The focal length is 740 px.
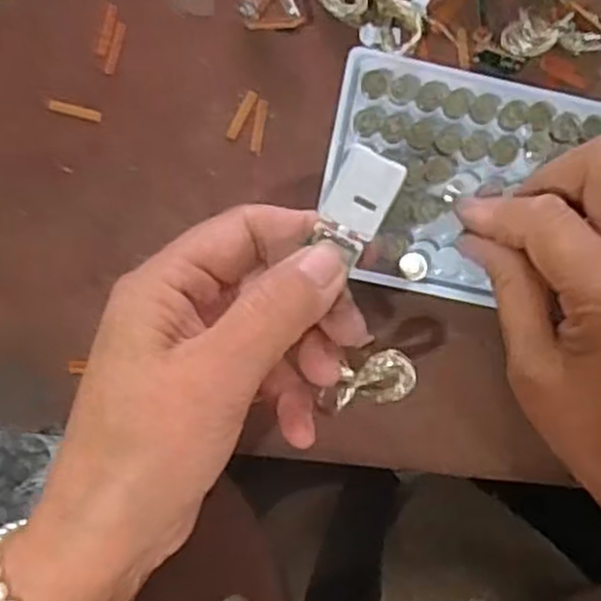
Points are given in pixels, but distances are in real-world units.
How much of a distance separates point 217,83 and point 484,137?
115 millimetres

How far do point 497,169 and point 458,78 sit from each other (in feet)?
0.142

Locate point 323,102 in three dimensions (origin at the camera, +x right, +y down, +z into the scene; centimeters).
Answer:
(1.0, -8.2, 32.9)

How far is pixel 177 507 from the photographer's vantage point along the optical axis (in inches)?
8.97

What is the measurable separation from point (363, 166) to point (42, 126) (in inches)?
5.87

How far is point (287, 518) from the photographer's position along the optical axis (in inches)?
16.13

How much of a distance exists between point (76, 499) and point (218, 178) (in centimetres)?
15.2

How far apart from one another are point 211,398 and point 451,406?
0.131 metres

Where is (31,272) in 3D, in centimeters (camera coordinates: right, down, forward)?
(-11.1, -1.0, 31.0)

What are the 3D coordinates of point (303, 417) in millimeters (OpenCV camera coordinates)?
(1, 43, 262)

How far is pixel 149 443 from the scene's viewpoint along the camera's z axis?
22.3cm

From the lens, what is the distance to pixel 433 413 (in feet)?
1.034

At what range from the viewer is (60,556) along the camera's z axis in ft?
0.739

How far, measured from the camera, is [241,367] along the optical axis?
228mm

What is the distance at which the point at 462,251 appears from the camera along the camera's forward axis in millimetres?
313

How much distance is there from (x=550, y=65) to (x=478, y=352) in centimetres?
12.9

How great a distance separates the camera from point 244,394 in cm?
23.0

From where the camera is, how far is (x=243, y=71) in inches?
12.92
